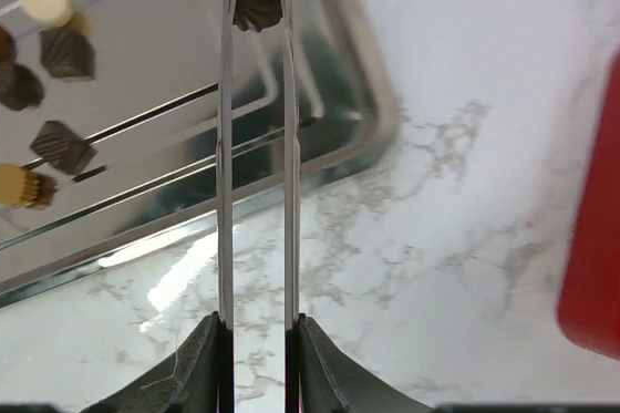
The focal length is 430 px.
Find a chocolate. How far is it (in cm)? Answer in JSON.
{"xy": [65, 50], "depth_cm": 27.4}
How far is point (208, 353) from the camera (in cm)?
11.0
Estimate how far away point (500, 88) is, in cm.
25.6
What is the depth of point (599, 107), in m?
0.25
